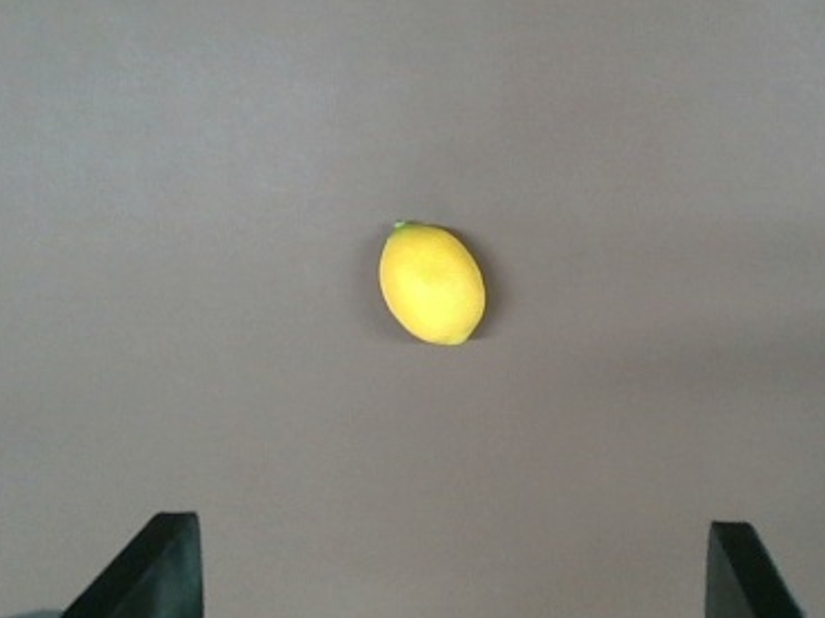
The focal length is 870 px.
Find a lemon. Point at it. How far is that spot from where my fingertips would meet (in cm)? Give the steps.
Where the fingertips would meet: pixel (455, 564), depth ≈ 16.4 cm
Lemon: pixel (430, 278), depth ≈ 56.8 cm
Forward = object depth − fingertip depth = 56.8 − 16.4 = 40.4 cm
Right of the fingertips ≈ -4.2 cm
Down from the fingertips ≈ -3.6 cm
Total distance = √(forward² + right² + down²) = √(40.4² + (-4.2)² + (-3.6)²) = 40.8 cm
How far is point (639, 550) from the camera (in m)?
0.65
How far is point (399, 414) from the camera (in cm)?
63.3
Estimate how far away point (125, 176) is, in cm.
61.4
